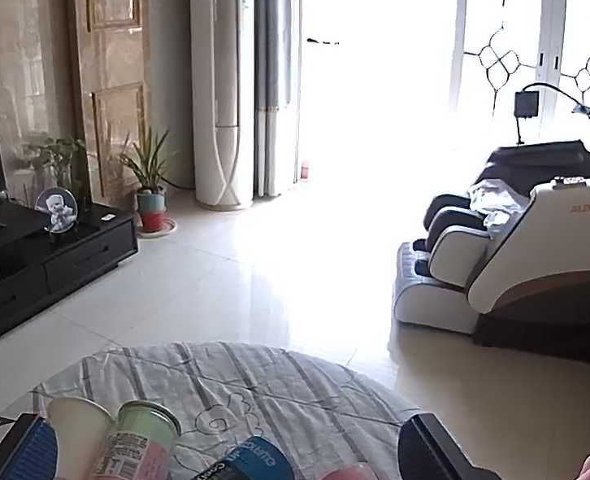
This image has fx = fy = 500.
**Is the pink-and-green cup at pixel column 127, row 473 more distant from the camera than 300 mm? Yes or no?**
Yes

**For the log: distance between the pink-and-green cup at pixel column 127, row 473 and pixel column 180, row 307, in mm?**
~1639 mm

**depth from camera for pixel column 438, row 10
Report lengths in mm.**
~2862 mm

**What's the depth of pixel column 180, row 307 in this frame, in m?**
~1.980 m

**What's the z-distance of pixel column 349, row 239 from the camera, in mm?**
~2666 mm

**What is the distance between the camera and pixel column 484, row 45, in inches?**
~99.0 in

